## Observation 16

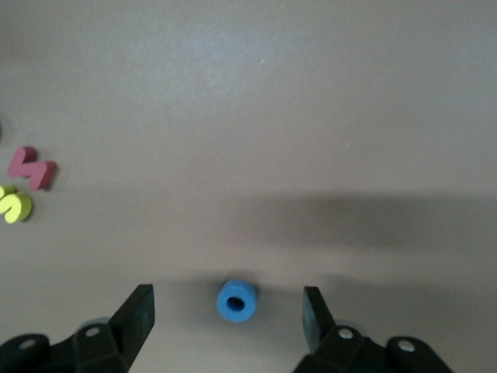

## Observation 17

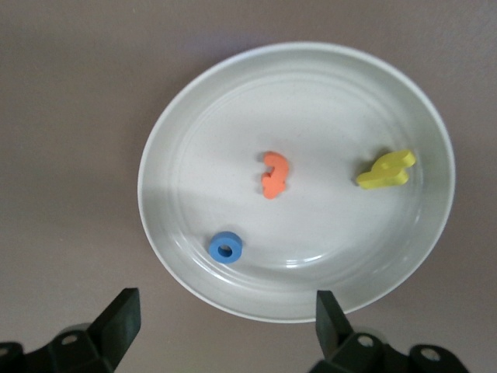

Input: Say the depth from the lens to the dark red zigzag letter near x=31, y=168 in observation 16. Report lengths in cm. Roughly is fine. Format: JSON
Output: {"value_cm": 19}
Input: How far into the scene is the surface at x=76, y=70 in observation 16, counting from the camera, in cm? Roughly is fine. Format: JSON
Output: {"value_cm": 19}
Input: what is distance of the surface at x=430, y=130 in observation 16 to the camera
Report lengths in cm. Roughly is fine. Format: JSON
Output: {"value_cm": 16}
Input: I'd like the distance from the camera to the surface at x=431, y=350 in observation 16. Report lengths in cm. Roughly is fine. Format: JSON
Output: {"value_cm": 10}
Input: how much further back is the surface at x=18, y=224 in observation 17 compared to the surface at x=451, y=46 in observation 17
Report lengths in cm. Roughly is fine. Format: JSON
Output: {"value_cm": 6}
